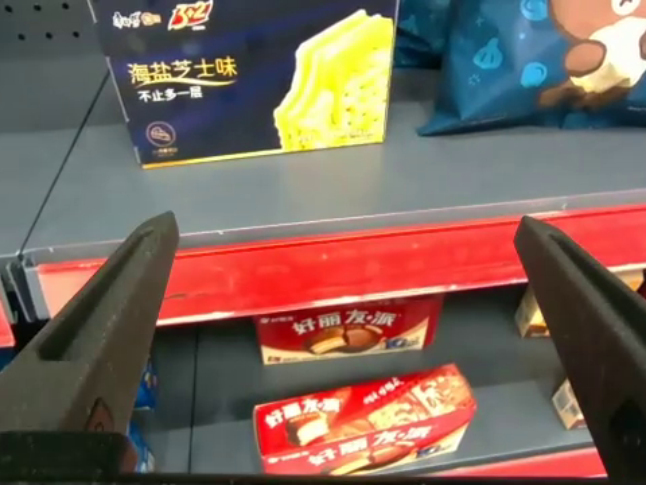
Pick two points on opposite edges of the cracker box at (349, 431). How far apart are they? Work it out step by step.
Real size ≈ 23.9 cm
Endpoints: (260, 450), (475, 405)
Size in the image = √((475 - 260)² + (450 - 405)²) = 220 px
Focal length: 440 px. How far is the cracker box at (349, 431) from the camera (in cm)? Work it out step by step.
Depth = focal length × real size / size in the image = 440 × 23.9 / 220 = 47.8 cm
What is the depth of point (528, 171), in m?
0.274
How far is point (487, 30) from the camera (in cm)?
27.8
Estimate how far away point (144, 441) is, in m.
0.517
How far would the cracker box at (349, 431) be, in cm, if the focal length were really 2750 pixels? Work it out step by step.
Depth = focal length × real size / size in the image = 2750 × 23.9 / 220 = 298.8 cm
